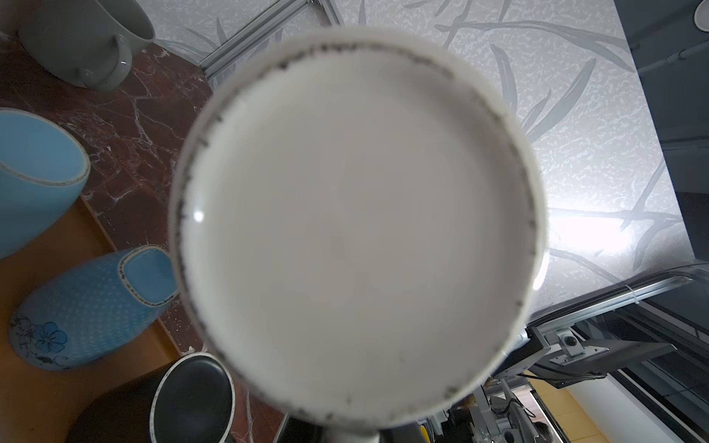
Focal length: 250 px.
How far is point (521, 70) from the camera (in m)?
0.624
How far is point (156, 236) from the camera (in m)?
0.349
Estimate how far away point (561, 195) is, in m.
0.660
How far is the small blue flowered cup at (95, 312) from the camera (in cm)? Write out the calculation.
Physical span ≈ 7.2 cm
Edges: (73, 268), (114, 349)
Span in the image = √((114 - 73)² + (349 - 268)²) = 91 px
Distance from the camera = focal length × physical span / span in the image = 250 × 7.2 / 91 = 19.8 cm
